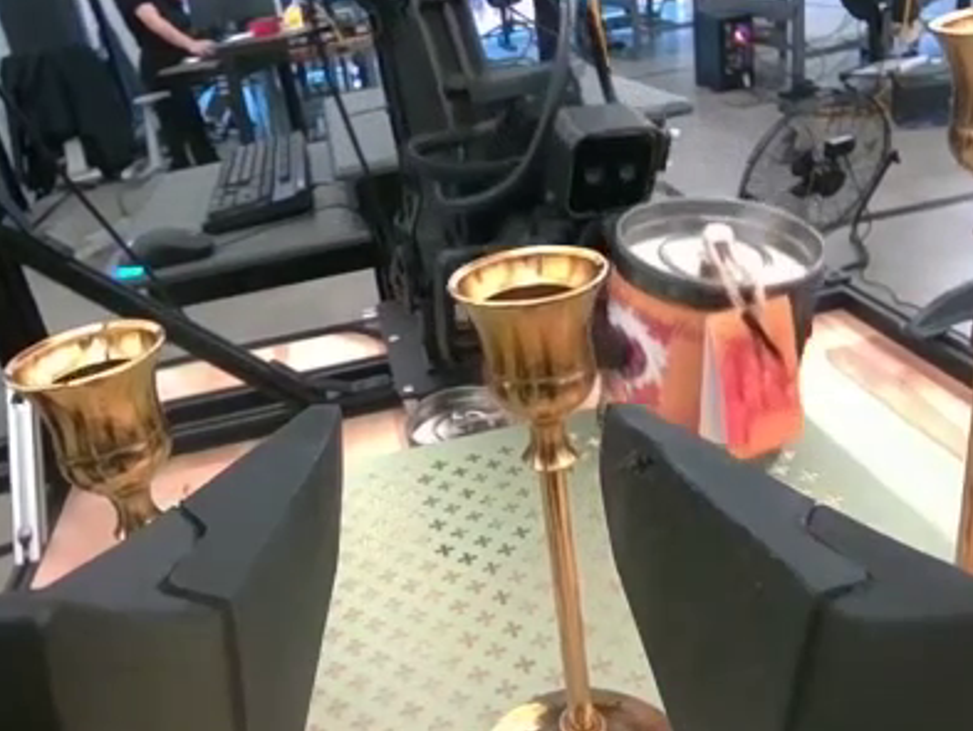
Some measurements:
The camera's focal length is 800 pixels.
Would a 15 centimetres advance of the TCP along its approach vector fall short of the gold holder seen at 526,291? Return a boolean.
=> False
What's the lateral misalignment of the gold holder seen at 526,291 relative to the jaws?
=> Right 15 millimetres
